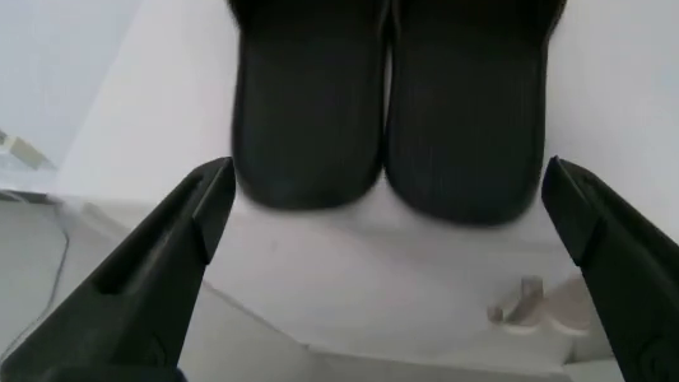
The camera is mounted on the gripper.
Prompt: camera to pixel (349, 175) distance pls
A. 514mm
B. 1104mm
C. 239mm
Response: C. 239mm

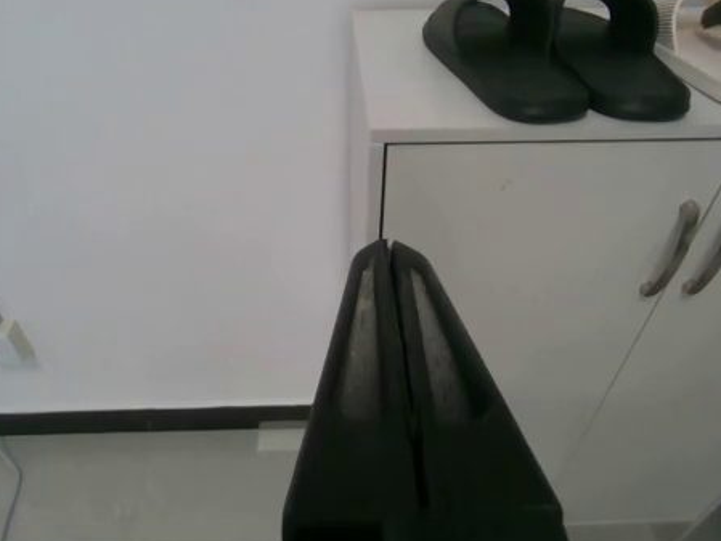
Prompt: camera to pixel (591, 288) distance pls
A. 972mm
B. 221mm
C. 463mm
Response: C. 463mm

